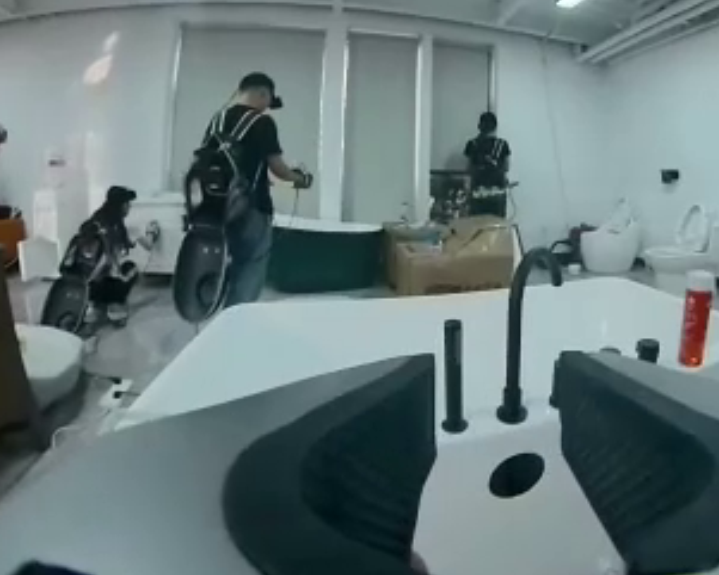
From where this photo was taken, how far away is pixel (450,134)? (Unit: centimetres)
451.9 cm.

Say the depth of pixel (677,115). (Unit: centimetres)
280.6 cm.

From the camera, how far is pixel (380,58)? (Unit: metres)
4.204 m.

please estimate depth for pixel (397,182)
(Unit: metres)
4.633 m.

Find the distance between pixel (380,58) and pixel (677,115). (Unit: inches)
157.2 in.

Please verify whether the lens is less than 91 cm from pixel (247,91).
No.

